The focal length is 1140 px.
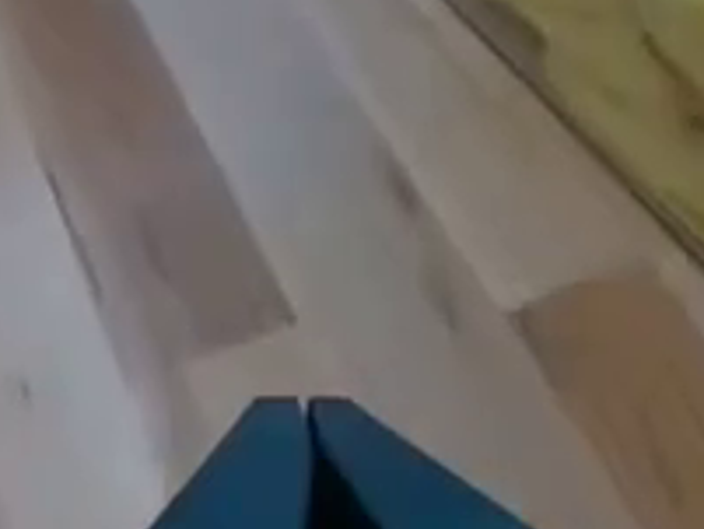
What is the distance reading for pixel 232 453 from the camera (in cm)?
9.0

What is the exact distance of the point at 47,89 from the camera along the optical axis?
0.33 meters

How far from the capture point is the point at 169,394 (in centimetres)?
26.2

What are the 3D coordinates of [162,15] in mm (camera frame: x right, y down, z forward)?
(-58, -76, 344)

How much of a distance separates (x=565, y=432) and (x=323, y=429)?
0.17 meters

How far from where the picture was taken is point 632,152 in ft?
0.95

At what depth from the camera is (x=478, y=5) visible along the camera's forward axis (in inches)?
13.40

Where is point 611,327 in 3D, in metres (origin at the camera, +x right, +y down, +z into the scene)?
(0.058, 0.014, 0.270)

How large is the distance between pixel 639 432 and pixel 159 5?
19.2 cm

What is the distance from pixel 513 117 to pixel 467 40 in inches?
1.29

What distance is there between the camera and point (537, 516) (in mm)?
242

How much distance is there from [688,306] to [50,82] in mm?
186

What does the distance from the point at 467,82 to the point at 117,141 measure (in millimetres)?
98

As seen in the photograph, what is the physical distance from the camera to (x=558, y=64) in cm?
30.3

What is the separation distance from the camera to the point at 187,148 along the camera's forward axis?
309mm

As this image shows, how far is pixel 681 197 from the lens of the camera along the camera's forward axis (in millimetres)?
279

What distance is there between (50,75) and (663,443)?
197 millimetres

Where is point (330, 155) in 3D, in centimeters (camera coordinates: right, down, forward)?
(-0.6, -2.9, 30.6)
